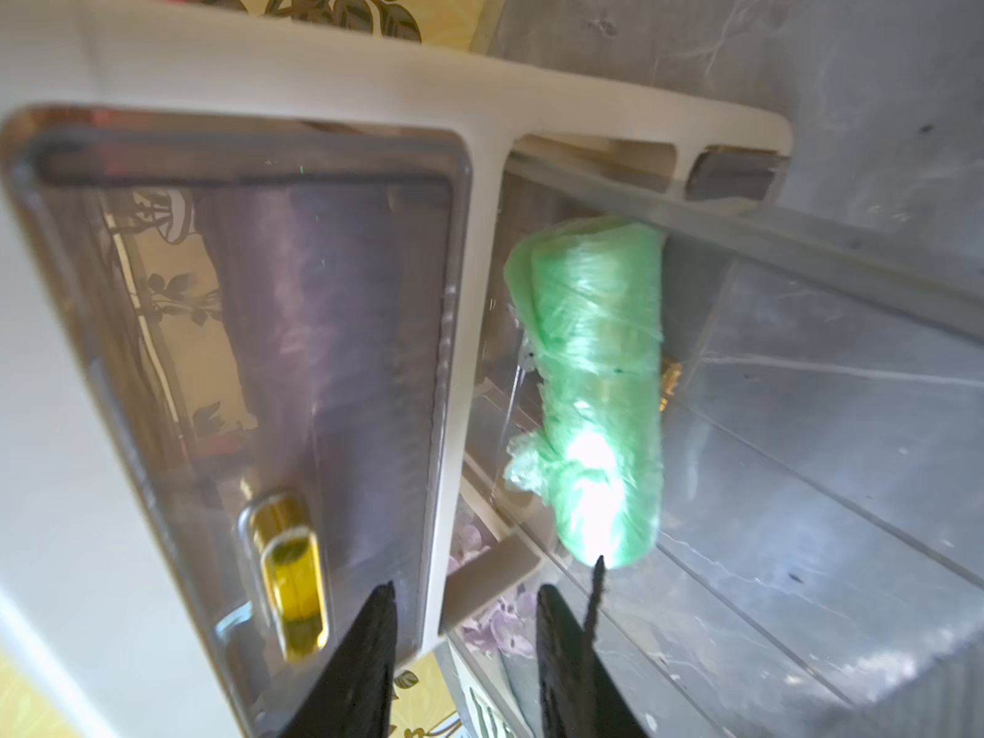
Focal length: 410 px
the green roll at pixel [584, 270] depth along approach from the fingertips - 5.5 centimeters.
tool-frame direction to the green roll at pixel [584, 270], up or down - Up.
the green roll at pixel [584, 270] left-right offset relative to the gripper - 3.5 centimeters right.
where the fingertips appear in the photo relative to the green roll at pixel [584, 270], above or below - Below.
